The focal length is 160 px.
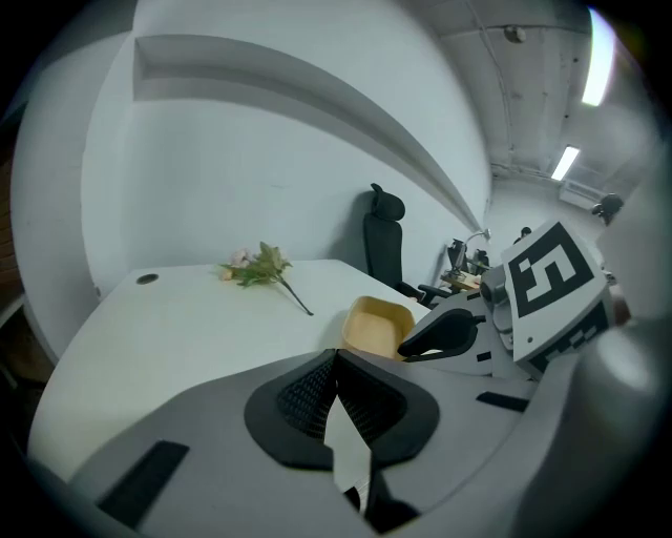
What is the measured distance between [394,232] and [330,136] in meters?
0.634

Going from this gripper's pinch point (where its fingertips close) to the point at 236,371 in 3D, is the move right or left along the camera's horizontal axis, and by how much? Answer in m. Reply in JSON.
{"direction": "left", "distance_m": 0.134}

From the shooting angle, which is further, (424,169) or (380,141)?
(424,169)

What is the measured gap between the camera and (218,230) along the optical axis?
1.617 ft

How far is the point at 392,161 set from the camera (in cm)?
83.7

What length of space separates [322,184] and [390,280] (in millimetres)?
617

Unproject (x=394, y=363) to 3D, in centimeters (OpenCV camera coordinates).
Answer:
(3.5, 5.3, 8.0)

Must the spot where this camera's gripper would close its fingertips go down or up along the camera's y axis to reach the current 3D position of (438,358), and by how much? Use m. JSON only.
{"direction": "down", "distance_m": 0.031}

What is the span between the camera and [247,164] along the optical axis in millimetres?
463

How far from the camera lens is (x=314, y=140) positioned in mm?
558

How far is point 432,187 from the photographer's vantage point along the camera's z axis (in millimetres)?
1193

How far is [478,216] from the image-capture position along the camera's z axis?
7.174ft

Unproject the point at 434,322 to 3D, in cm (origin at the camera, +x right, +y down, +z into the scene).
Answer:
(11.5, 5.9, 16.0)

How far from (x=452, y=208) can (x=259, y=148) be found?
6.826ft

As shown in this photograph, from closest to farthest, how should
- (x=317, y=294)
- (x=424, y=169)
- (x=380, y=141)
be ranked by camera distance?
1. (x=317, y=294)
2. (x=380, y=141)
3. (x=424, y=169)

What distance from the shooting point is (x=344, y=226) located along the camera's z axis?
2.668 feet

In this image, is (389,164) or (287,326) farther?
(389,164)

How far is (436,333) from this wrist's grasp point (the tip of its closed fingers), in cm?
12.3

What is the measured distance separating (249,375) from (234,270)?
400 millimetres

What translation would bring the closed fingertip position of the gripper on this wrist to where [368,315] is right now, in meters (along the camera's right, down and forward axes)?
(0.067, 0.046, 0.228)

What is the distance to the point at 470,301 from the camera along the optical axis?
13.4 centimetres

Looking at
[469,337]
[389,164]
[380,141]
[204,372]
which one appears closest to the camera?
[469,337]

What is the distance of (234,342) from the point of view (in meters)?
0.211

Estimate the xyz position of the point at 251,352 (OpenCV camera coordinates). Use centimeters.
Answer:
(-12.1, 12.0, 20.2)

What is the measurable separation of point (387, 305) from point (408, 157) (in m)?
1.082

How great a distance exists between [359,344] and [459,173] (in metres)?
1.867

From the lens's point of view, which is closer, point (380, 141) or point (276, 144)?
point (276, 144)
